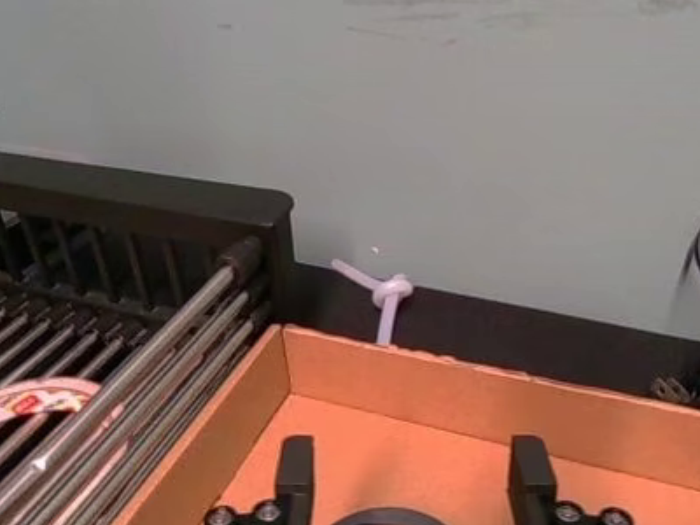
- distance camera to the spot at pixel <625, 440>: 10.7 inches
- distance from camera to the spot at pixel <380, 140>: 14.9 inches
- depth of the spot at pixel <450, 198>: 14.9 inches
